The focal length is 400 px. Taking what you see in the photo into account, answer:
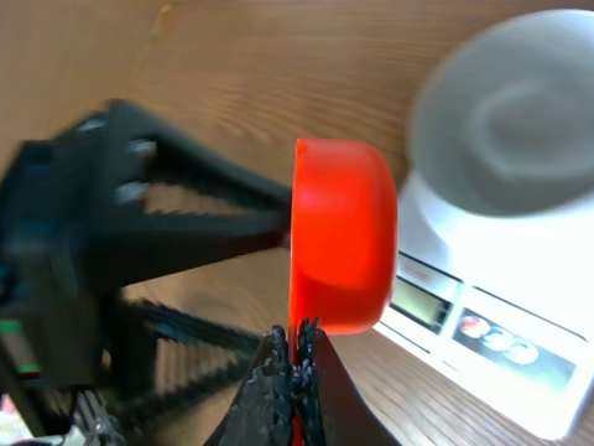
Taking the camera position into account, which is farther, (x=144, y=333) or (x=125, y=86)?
(x=125, y=86)

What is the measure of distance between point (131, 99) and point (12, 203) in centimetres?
77.5

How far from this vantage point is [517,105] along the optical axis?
259mm

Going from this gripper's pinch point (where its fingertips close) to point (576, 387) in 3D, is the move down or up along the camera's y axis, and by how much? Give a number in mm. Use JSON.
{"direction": "down", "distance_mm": 54}

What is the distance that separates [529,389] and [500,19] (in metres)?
0.281

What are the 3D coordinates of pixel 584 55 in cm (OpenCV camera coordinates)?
(15.8, -9.2, 22.3)

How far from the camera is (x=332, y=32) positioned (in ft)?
1.508

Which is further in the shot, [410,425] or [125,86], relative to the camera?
[125,86]

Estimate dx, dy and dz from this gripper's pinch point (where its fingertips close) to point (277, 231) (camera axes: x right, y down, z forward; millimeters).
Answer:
(-2, -32, 25)

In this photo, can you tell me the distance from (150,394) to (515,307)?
0.691ft

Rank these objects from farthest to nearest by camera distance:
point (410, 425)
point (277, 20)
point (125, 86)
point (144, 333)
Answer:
point (125, 86)
point (277, 20)
point (410, 425)
point (144, 333)

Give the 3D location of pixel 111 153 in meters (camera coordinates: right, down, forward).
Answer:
(-0.050, -0.019, 0.107)

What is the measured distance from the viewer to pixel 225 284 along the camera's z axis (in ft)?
1.493

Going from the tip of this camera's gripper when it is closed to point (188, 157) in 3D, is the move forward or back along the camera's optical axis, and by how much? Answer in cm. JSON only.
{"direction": "forward", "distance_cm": 3.5}

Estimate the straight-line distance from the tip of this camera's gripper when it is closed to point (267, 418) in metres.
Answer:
0.033

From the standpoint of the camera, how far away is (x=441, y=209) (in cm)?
27.6

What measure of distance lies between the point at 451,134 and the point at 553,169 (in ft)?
0.211

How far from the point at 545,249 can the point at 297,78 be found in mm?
338

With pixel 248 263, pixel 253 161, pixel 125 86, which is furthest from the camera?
pixel 125 86

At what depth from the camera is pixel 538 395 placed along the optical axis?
0.230 metres

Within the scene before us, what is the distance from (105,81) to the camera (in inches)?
31.17

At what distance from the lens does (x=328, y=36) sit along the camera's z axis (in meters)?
0.462

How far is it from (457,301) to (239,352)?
0.154 m

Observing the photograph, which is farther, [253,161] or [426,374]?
[253,161]

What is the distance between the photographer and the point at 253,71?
544mm

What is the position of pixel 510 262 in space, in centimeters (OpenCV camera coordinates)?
(13.1, 2.4, 25.0)

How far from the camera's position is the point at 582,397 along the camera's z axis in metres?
0.218
